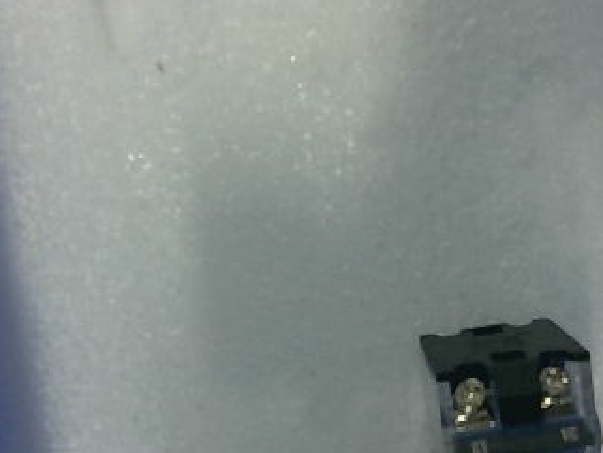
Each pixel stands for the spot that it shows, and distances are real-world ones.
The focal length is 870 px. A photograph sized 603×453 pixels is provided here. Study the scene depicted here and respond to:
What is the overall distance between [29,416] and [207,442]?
0.128ft

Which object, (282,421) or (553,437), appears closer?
(553,437)

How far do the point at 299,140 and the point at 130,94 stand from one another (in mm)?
36

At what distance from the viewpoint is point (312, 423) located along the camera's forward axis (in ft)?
0.644

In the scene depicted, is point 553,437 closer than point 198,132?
Yes

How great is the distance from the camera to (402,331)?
192 millimetres

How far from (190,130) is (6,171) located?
0.128 ft

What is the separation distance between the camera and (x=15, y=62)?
18.3 cm

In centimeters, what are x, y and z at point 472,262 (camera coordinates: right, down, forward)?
(3.7, 0.8, 18.8)

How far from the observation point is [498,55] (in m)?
0.179

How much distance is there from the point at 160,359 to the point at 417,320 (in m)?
0.057

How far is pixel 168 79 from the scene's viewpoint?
183 mm

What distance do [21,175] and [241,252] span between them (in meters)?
0.048

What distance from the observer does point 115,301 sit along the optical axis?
0.192 metres

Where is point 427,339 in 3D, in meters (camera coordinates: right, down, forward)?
(0.027, 0.025, 0.188)

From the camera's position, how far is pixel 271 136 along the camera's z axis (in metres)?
0.184

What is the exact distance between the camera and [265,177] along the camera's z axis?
18.6 cm

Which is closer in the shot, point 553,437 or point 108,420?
point 553,437

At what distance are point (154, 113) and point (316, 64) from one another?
35 millimetres

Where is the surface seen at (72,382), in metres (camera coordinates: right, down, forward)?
(-0.049, 0.034, 0.195)

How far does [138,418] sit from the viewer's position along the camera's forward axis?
196 mm
